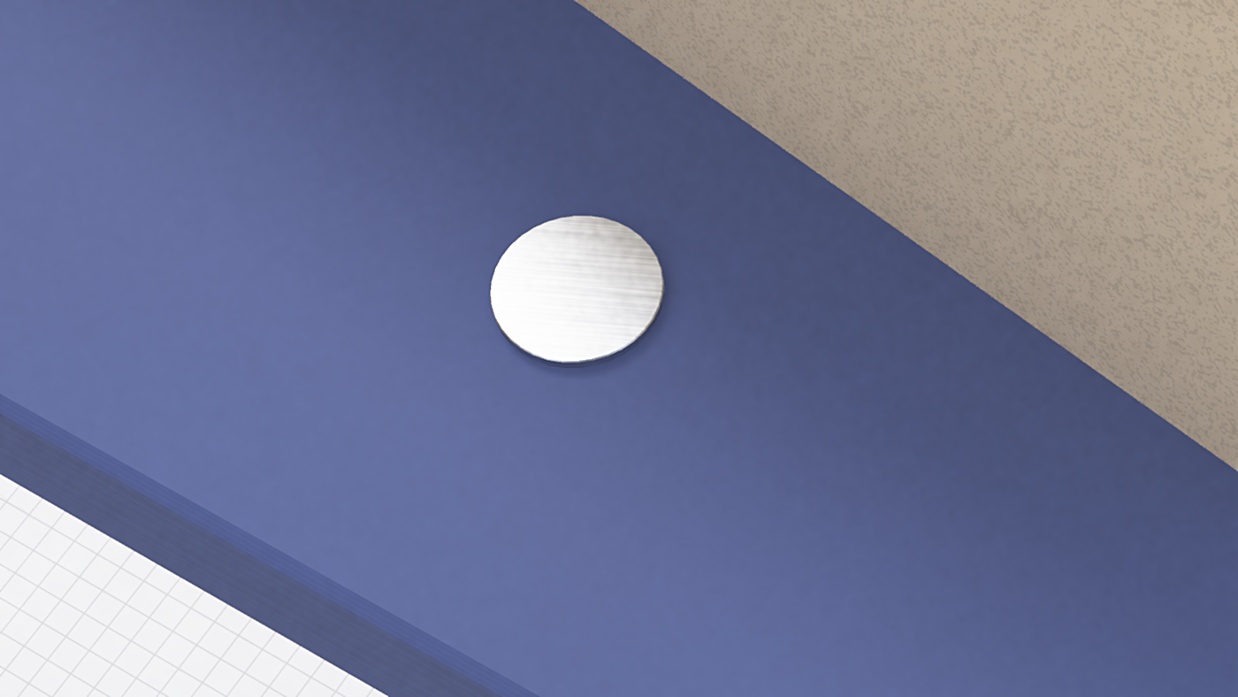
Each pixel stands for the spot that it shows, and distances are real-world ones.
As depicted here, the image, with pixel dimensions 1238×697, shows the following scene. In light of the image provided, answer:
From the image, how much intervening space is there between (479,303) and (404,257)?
1.5 cm

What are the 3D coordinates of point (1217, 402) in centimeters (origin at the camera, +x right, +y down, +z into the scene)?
(8.2, 0.7, 45.6)

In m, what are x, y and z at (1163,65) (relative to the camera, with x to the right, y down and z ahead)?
(0.067, -0.035, 0.405)

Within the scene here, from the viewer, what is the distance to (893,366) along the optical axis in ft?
1.573

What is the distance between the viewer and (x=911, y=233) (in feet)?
1.606

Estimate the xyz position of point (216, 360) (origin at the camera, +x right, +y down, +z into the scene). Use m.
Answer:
(-0.060, 0.002, 0.491)

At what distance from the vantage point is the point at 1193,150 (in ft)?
1.359

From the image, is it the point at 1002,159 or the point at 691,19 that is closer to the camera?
the point at 1002,159

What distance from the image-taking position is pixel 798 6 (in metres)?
0.466

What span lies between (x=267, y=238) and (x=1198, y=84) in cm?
15.9

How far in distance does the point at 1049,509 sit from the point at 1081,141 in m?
0.059

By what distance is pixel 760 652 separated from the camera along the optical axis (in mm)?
457

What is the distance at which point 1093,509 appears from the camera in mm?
464

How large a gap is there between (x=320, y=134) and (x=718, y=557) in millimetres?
98

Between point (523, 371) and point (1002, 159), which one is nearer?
point (1002, 159)

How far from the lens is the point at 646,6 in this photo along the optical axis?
502 millimetres

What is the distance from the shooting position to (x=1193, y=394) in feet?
1.506

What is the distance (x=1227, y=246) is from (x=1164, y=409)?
0.050m

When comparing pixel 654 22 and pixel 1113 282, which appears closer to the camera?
pixel 1113 282

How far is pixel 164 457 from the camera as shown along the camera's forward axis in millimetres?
483

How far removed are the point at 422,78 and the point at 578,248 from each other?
43 mm
